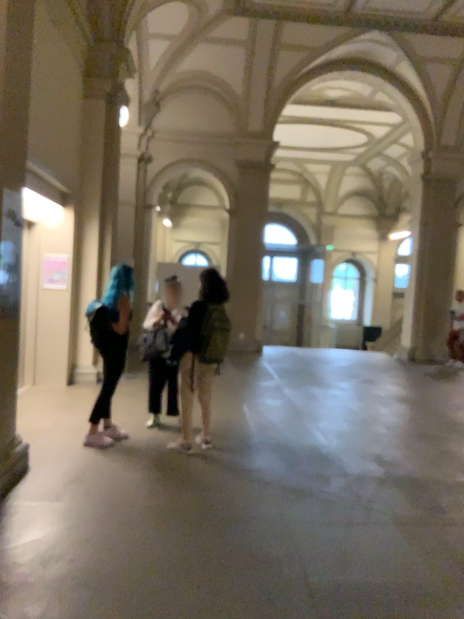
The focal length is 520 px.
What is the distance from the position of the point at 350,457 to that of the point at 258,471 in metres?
0.96

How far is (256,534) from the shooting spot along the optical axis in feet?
10.6

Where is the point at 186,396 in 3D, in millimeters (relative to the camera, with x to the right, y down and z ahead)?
(-432, 817, 4820)

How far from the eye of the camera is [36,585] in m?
2.54

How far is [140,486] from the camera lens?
386cm

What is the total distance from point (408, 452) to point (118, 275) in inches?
125

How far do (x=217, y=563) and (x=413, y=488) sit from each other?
6.32 feet

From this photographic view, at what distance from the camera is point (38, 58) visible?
16.0ft

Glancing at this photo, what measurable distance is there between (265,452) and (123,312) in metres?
1.81

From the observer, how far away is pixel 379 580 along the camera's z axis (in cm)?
279

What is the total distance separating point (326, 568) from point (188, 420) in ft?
7.24

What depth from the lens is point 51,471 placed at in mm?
3996

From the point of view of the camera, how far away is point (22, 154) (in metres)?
3.65

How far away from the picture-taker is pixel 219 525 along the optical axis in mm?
3328

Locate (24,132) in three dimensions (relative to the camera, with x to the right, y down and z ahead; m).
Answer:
(-1.46, -1.22, 3.66)

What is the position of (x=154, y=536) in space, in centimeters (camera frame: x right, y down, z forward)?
(-47, 136, 312)

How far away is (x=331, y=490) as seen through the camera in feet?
13.0
